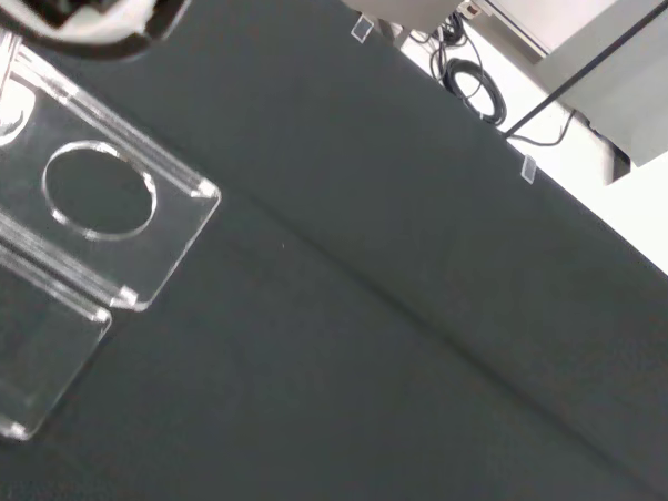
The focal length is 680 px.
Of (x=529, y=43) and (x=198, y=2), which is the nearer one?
(x=198, y=2)

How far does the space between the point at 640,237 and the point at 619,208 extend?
0.086 meters

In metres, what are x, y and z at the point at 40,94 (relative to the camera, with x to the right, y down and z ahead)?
(-0.120, -0.064, 0.281)

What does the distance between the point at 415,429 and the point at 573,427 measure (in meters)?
0.205

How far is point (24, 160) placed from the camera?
0.268 m

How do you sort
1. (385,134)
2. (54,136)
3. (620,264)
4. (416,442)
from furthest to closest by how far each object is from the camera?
(620,264) > (385,134) > (416,442) > (54,136)

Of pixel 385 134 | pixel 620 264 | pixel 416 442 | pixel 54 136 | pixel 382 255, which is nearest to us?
pixel 54 136

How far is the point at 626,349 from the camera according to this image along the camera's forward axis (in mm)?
789

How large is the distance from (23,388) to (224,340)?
140 mm

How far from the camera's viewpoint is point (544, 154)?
92.21 inches

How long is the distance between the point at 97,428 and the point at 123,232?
197 mm

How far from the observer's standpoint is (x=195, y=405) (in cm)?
46.3

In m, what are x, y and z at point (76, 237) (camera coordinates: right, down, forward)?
(-0.100, -0.005, 0.265)

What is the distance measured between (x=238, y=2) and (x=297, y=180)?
0.676 ft

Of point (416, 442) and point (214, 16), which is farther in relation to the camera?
point (214, 16)

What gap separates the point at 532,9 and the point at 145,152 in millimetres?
2430

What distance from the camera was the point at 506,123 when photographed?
7.584 feet

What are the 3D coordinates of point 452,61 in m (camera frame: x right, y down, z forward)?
(0.391, -0.628, 2.258)

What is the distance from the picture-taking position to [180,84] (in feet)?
1.931

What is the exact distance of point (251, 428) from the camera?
0.478 m

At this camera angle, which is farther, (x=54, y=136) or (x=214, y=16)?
(x=214, y=16)

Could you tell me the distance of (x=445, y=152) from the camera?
0.768 meters

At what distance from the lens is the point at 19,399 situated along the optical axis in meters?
0.401
